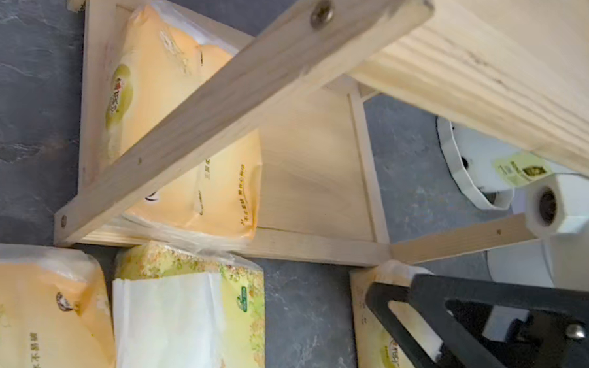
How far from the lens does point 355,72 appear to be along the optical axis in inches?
5.11

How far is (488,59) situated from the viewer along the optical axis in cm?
17.4

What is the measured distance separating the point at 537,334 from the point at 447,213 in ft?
1.27

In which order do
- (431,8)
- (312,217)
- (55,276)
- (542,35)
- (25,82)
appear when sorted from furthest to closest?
(312,217) > (25,82) > (542,35) > (55,276) > (431,8)

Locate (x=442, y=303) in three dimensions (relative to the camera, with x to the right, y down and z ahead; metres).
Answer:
(0.064, 0.051, 0.223)

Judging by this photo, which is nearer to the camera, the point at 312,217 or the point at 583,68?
the point at 583,68

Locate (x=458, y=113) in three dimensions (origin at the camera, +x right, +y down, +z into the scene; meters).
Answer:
(0.052, -0.022, 0.163)

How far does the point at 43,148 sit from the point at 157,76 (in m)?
0.09

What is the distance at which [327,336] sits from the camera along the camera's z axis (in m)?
0.39

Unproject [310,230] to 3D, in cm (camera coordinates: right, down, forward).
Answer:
(1.0, 3.6, 38.4)

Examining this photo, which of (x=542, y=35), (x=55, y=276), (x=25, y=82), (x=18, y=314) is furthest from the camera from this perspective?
(x=25, y=82)

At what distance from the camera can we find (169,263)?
0.801 ft

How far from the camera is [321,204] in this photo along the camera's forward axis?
404 millimetres

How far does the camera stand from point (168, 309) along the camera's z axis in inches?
9.17

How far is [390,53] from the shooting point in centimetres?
12.7

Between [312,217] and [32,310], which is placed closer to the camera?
[32,310]

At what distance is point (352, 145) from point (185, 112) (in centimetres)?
32.0

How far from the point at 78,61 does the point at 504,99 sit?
0.25 m

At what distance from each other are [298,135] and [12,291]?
10.94 inches

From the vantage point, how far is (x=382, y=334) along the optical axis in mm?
384

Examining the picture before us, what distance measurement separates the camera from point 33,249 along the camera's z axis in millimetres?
201

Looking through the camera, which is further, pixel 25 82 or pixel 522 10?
pixel 25 82

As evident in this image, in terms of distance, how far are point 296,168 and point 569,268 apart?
19.7cm
